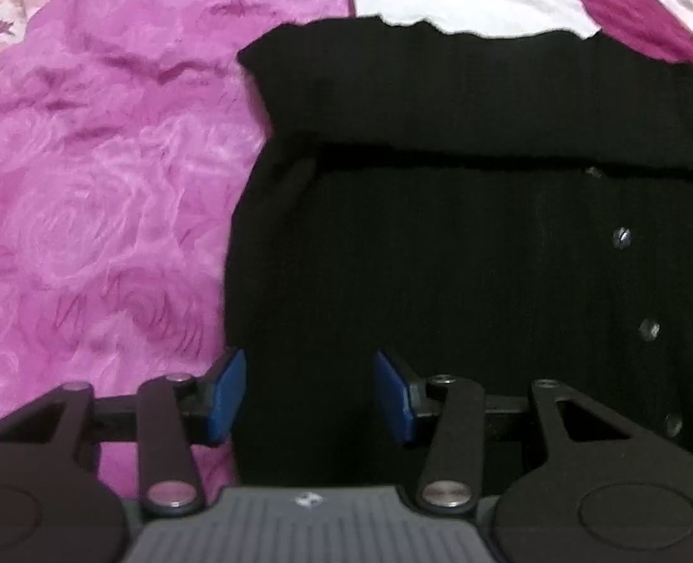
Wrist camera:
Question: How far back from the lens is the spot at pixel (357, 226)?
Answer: 9.4 inches

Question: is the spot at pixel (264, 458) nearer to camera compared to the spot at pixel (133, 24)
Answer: yes

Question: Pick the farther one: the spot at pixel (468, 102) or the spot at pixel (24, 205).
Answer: the spot at pixel (468, 102)

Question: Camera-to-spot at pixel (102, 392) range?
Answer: 7.6 inches

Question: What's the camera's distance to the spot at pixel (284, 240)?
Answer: 9.0 inches

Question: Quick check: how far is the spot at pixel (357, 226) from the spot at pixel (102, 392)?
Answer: 5.9 inches

